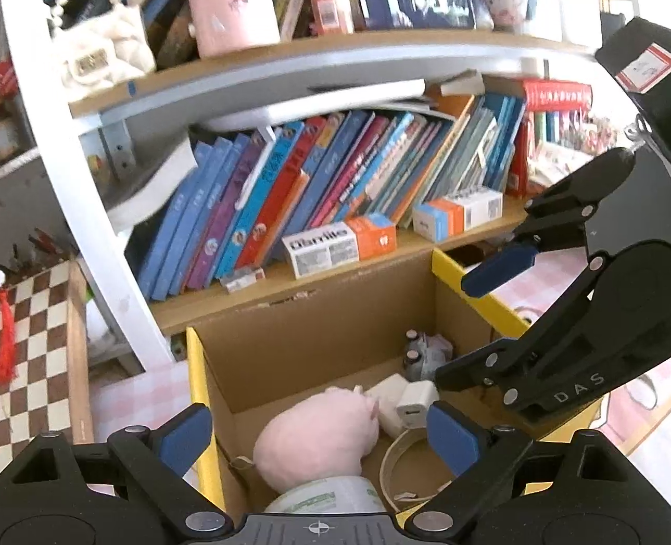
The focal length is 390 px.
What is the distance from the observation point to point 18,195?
20.70 inches

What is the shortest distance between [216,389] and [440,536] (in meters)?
0.30

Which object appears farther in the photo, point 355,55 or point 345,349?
point 355,55

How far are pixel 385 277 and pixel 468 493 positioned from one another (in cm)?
29.2

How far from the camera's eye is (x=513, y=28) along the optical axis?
1.371 ft

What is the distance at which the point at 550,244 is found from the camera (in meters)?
0.18

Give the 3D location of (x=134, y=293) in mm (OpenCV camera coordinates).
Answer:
(-228, 20, 401)

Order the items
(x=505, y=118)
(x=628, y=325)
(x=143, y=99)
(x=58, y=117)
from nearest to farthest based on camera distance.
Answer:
1. (x=628, y=325)
2. (x=58, y=117)
3. (x=143, y=99)
4. (x=505, y=118)

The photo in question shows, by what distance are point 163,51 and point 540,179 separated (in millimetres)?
551

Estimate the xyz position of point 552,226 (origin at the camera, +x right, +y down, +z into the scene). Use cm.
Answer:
(11.0, -2.6, 17.5)

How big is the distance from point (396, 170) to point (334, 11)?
0.25 metres

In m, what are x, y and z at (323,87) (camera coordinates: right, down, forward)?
(-0.018, -0.314, 0.604)

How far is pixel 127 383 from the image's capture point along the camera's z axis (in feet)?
1.39

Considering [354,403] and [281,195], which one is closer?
[354,403]

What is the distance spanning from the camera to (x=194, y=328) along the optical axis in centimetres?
31.2

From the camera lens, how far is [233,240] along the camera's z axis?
1.655ft

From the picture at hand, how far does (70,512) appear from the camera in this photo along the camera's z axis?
1.89 inches

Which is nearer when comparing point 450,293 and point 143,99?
point 450,293

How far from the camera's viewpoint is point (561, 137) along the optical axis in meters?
0.62

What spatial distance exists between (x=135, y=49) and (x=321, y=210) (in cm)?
32.0

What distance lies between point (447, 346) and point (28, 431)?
442mm

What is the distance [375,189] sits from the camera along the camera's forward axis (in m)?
0.55

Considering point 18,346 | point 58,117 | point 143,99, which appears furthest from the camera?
point 143,99
